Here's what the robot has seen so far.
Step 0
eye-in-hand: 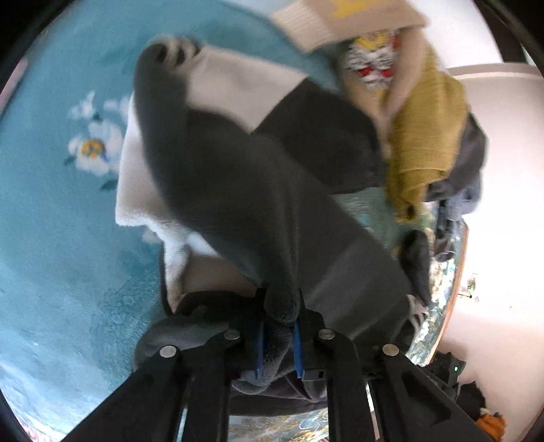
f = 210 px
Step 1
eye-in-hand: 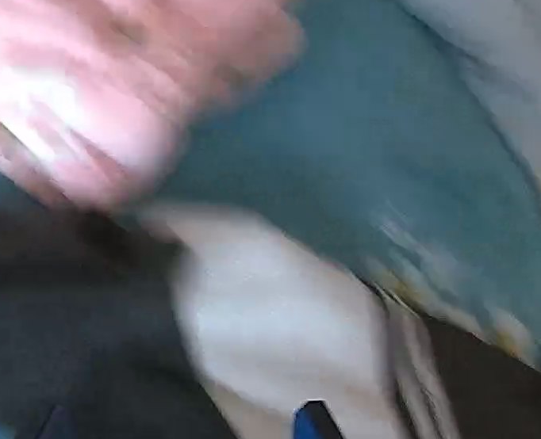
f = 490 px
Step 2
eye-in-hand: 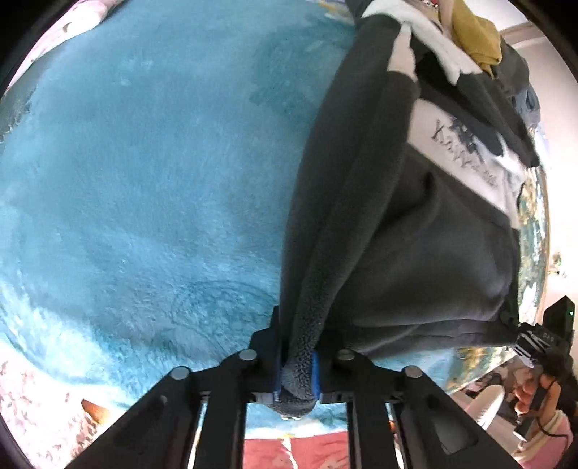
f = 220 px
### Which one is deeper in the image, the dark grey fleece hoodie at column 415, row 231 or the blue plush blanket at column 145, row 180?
the dark grey fleece hoodie

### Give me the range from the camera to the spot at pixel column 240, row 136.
~12.9 centimetres

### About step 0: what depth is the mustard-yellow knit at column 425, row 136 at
~22.5 centimetres

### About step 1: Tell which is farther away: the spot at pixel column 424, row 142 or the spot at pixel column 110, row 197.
the spot at pixel column 424, row 142

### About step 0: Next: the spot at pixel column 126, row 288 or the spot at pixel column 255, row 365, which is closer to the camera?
the spot at pixel column 255, row 365

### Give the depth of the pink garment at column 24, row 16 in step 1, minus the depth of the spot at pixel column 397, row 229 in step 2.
6.5 centimetres

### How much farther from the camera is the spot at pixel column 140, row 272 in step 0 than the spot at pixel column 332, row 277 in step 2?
5.9 centimetres

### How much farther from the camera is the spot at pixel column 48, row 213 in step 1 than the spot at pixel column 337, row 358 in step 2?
13.7 centimetres

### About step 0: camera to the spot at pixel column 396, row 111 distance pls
~23.0 centimetres

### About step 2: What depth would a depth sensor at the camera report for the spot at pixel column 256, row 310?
~13.4 centimetres

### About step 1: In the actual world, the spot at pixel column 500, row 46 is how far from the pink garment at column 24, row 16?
~46.0 centimetres

